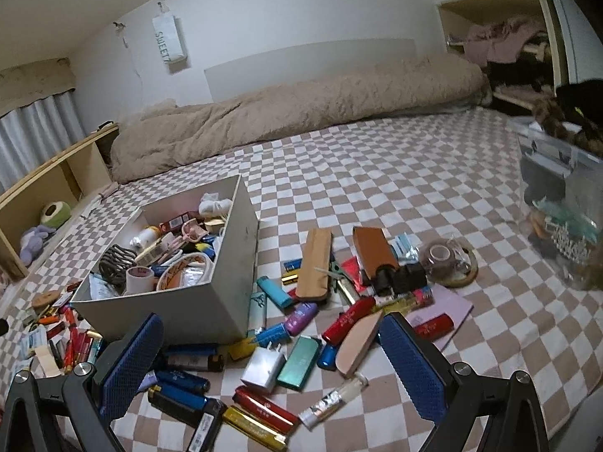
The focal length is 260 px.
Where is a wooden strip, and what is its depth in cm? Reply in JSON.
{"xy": [313, 283], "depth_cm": 34.3}
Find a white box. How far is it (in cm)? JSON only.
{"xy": [209, 311], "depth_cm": 28.0}
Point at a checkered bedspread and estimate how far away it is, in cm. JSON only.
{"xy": [428, 176], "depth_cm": 51.6}
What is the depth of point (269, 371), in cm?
25.2
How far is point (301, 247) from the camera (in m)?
0.446
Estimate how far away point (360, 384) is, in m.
0.224
